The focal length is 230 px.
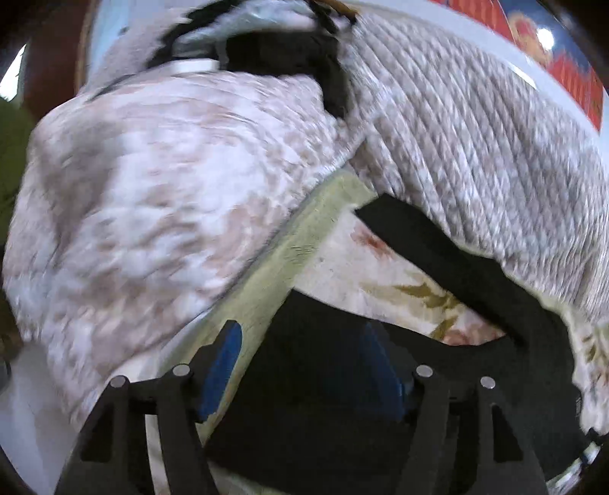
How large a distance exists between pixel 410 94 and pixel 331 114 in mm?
172

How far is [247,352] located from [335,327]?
0.073 m

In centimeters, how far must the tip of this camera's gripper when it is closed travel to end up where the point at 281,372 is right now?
4.7

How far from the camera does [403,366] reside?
0.248ft

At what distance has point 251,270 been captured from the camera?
20.7 centimetres

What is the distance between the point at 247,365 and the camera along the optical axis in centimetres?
14.9

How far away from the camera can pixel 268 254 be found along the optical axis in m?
0.223

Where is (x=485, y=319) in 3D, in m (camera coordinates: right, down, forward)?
(0.262, 0.083, 0.251)

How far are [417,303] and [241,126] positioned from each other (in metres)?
0.257

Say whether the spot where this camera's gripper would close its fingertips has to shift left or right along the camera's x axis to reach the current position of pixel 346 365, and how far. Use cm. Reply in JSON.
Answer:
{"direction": "right", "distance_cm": 3.4}

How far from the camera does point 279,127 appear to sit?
0.215 meters

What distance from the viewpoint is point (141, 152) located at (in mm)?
114

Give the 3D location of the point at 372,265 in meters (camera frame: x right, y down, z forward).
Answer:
(0.082, 0.005, 0.262)

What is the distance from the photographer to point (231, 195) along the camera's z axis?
0.170 m

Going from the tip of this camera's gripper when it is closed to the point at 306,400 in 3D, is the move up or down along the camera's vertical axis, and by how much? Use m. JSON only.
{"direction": "down", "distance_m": 0.058}

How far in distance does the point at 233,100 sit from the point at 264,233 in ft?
0.441

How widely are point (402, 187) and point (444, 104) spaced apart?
0.699 ft

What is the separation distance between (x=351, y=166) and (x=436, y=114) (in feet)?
0.716

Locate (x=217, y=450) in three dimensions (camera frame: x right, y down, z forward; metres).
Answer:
(-0.050, 0.114, 0.101)

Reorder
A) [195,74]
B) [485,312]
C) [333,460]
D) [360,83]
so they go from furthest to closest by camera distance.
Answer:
1. [360,83]
2. [485,312]
3. [195,74]
4. [333,460]

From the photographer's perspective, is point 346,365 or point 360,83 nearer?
point 346,365

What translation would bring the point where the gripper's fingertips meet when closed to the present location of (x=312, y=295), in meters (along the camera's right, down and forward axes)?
(0.010, -0.004, 0.079)

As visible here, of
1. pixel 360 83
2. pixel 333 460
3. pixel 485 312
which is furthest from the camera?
pixel 360 83

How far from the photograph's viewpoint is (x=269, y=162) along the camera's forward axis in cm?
20.6

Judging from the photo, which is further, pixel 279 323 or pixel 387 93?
pixel 387 93

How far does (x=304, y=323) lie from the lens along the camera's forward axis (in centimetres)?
18.2

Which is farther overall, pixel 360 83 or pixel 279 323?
pixel 360 83
